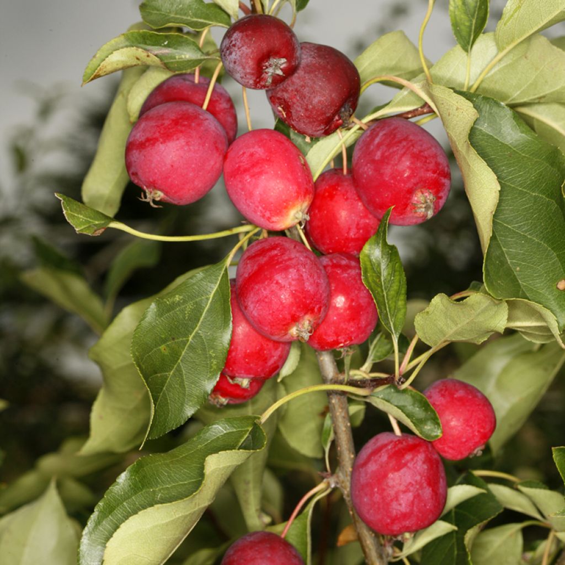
Find the true width of the small red berry-like fruit near x=400, y=171. [centimetres] Number only.
3.6
need width of the dark green leaf near x=184, y=347
[centimetres] Number only.
3.1
Ignore everything else; how wide is the apple stem near x=303, y=502, in centimetres? Number only.
0.2
how far away is the small red berry-like fruit near x=400, y=171 from the camera in this shot
[centimetres] Number only.
35.9
What's the span of the apple stem near x=303, y=502 along its longest direction, in centimetres? Number only.
2.6
